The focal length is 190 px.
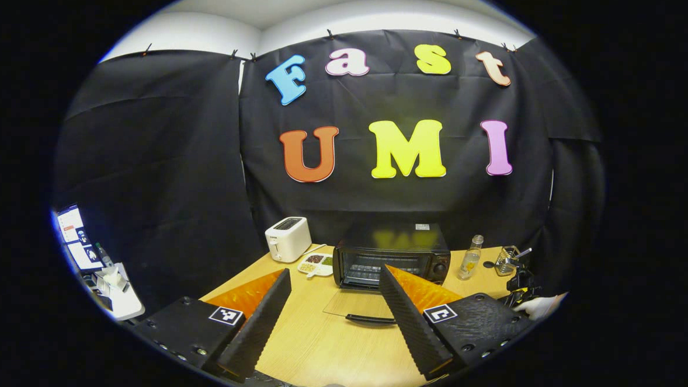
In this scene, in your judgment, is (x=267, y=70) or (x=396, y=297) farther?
(x=267, y=70)

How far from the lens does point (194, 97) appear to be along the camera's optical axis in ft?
1.898

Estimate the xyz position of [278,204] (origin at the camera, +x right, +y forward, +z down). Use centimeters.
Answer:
(-33.7, 91.7, 6.2)

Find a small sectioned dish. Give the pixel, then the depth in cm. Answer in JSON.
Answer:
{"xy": [315, 264], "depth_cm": 65.7}

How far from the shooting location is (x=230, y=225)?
81.7 centimetres

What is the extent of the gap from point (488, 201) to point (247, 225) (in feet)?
3.985

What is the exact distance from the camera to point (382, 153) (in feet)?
2.556

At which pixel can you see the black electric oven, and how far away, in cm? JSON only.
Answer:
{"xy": [393, 254], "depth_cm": 43.8}

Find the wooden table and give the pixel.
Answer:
(326, 345)

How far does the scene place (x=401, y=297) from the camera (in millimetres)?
96

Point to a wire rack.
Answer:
[506, 254]

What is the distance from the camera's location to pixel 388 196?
796mm

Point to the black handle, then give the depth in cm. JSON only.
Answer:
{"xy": [370, 320], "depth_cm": 37.6}

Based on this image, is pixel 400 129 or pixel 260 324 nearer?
pixel 260 324

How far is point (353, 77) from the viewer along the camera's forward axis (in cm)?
72.2

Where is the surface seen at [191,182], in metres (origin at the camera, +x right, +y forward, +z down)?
(-0.694, 0.644, -0.055)

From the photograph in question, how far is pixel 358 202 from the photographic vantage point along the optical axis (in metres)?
0.829

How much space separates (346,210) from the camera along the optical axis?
2.762 ft

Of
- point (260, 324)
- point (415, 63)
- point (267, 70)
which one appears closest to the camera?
point (260, 324)

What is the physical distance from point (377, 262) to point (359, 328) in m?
0.292

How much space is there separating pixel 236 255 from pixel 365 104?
3.532ft

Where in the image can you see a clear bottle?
[470,257]

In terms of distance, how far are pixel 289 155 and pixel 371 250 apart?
25.56 inches
